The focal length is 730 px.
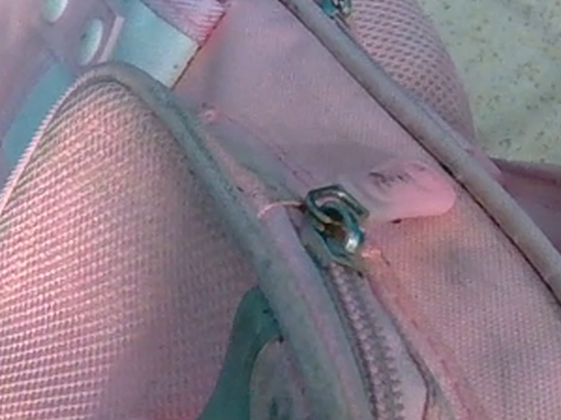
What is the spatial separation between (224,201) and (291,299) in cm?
1.9

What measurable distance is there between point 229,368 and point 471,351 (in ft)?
0.114

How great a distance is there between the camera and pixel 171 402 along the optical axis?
0.374ft

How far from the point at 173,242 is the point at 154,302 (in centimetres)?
1.0

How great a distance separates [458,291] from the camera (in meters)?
0.108

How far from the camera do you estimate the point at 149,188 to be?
115mm

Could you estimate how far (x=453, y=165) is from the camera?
120 mm

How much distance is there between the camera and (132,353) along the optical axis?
118 millimetres

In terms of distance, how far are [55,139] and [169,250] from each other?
28 millimetres

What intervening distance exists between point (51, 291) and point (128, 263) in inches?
0.65

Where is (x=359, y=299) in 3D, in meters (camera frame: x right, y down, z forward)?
(0.010, 0.012, 0.095)

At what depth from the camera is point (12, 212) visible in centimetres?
12.7

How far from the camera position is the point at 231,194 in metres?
0.103

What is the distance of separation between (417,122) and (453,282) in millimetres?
31

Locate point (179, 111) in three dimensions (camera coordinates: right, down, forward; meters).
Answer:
(-0.015, -0.015, 0.113)

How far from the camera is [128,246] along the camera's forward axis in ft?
0.388

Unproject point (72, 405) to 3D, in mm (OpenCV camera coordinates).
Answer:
(-35, 33, 123)

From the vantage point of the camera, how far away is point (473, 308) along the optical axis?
0.106 metres
